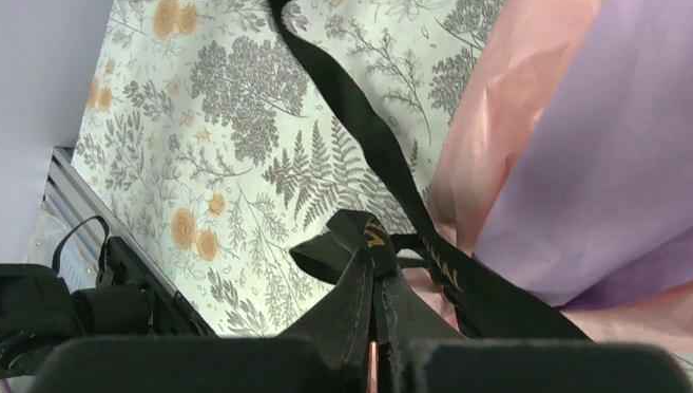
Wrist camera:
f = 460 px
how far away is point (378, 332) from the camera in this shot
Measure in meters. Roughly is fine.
0.08 m
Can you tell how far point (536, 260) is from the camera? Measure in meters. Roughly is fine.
0.17 m
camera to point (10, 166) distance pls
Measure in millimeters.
613 mm
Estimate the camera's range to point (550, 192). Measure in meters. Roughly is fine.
0.15 m
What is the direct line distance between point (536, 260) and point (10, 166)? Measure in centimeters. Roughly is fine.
68 cm
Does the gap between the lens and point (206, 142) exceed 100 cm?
no
